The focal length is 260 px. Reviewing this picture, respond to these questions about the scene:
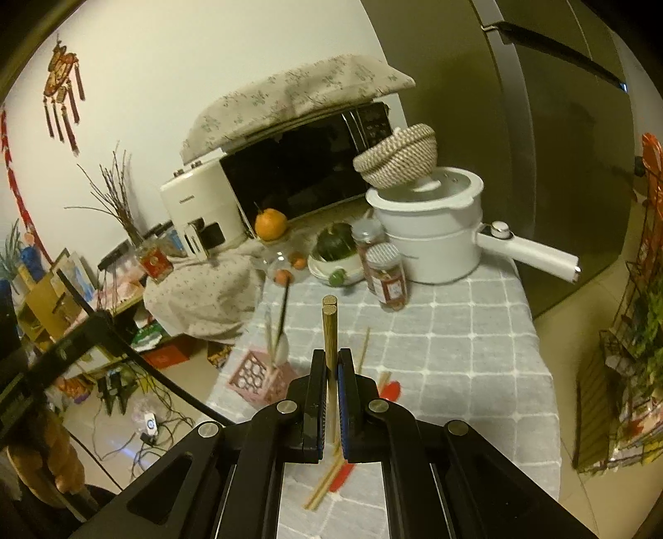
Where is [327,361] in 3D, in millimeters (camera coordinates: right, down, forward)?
(-3, 31, 111)

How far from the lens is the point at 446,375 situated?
33.4 cm

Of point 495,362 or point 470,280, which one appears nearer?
point 495,362

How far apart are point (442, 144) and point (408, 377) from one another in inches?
26.93

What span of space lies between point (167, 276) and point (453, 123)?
101.9cm

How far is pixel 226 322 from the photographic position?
796mm

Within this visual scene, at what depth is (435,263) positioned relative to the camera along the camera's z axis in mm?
437

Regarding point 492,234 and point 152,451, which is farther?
point 152,451

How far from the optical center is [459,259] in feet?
1.401

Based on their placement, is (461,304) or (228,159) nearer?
(461,304)

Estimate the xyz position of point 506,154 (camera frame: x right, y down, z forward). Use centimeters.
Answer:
(37.4, -29.7, 39.9)

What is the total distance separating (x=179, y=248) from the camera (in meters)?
0.780

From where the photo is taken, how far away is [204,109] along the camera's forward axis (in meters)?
0.434

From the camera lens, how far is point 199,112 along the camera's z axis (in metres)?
0.666

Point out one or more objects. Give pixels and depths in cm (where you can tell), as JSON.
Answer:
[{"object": "microwave", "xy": [298, 166], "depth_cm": 57.6}, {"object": "pink perforated utensil holder", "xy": [259, 375]}, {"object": "grey fridge", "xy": [560, 166]}, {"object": "red utensil", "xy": [390, 392], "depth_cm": 34.5}, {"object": "white pot", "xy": [435, 232], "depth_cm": 39.4}, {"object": "black chopstick", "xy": [284, 307]}]

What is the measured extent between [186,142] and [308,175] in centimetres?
32.2

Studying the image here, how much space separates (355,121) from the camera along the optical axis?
0.521 metres

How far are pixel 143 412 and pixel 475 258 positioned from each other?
49.81 inches
